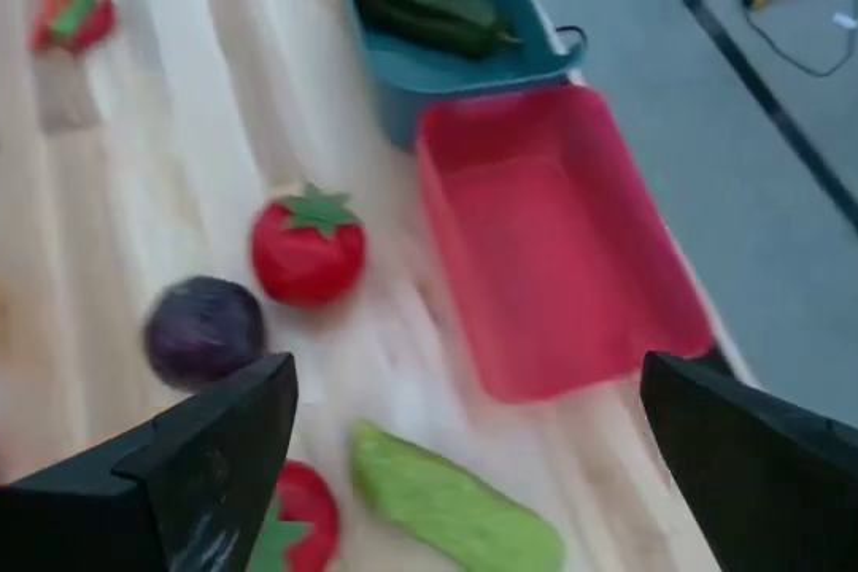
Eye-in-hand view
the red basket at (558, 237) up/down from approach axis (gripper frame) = down: 4.0 cm
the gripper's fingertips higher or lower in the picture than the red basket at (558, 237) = lower
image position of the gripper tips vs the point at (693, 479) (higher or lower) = higher
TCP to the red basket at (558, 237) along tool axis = 26.3 cm
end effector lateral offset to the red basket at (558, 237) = right: 8.4 cm
